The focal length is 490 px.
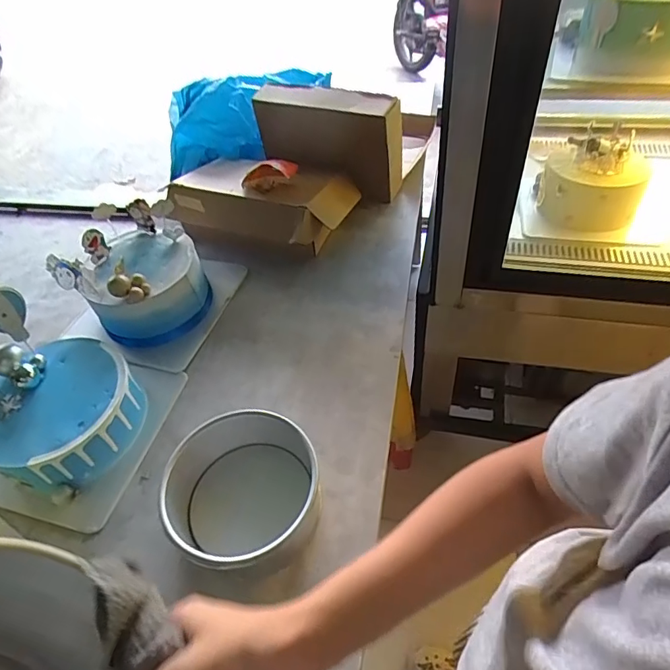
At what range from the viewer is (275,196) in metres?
0.930

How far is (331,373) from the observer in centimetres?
77.8

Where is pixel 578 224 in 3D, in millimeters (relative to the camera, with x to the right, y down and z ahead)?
(518, -236, 1043)

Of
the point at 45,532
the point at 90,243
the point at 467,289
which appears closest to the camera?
the point at 45,532

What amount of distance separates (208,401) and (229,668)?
51.1cm

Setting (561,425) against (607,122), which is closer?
(561,425)

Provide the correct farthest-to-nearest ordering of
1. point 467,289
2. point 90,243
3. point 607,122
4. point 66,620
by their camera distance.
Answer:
point 607,122 → point 467,289 → point 90,243 → point 66,620

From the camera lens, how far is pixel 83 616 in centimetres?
31.0

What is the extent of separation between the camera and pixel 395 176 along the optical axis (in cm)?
104.1

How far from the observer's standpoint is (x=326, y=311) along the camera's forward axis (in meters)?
0.871

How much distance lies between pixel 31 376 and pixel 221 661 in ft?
1.927

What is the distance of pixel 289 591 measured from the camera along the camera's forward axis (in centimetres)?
59.8

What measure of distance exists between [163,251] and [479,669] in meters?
0.754

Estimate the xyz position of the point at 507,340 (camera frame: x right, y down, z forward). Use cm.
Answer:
(36.4, 1.2, 103.3)

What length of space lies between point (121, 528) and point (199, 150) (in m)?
0.805

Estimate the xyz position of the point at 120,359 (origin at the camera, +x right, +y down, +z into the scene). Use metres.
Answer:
(-0.326, 0.038, 0.742)

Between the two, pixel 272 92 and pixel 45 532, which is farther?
pixel 272 92

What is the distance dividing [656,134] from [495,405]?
2.749ft

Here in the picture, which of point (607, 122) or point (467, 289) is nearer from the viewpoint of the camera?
point (467, 289)

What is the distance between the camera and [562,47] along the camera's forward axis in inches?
39.59

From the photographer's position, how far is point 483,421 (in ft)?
4.348

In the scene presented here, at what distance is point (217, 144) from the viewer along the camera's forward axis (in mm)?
1085

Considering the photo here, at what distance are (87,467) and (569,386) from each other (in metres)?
1.219
